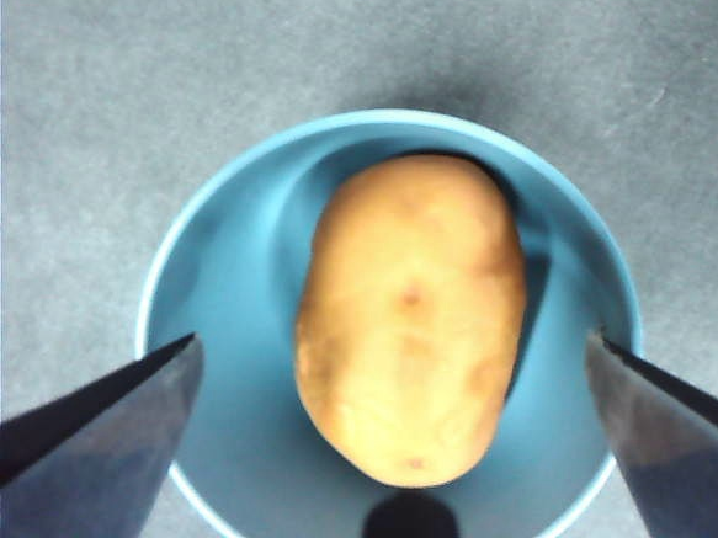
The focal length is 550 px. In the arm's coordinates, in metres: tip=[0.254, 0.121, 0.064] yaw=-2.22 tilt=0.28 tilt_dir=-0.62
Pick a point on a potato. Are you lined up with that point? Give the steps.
Potato: at (409, 317)
Going straight down, the gripper lands at: (403, 347)
Gap right in the image ≈ 0.001 m
Gap up in the image ≈ 0.008 m
Image right, in the arm's axes = (cos(yaw), sin(yaw)) = (cos(-2.22), sin(-2.22)) = (-0.605, -0.797)
Image up, in the arm's axes = (-sin(yaw), cos(yaw)) = (0.797, -0.605)
Move = gap right * image right + gap up * image up = 0.001 * (-0.605, -0.797) + 0.008 * (0.797, -0.605) = (0.006, -0.006) m
Target = tip + move = (0.254, 0.121) + (0.006, -0.006) = (0.260, 0.115) m
Length of the move = sqrt(0.006^2 + (-0.006)^2) = 0.008 m
Lined up (within 0.02 m)? 0.008 < 0.02, so yes
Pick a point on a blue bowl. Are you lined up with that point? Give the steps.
Blue bowl: at (233, 255)
Going straight down, the gripper lands at: (403, 347)
Gap right in the image ≈ -0.047 m
Gap up in the image ≈ 0.019 m
Image right, in the arm's axes = (cos(yaw), sin(yaw)) = (cos(-2.22), sin(-2.22)) = (-0.605, -0.797)
Image up, in the arm's axes = (-sin(yaw), cos(yaw)) = (0.797, -0.605)
Move = gap right * image right + gap up * image up = -0.047 * (-0.605, -0.797) + 0.019 * (0.797, -0.605) = (0.044, 0.026) m
Target = tip + move = (0.254, 0.121) + (0.044, 0.026) = (0.298, 0.147) m
Length of the move = sqrt(0.044^2 + 0.026^2) = 0.051 m
Lined up (within 0.02 m)? 0.051 >= 0.02, so no
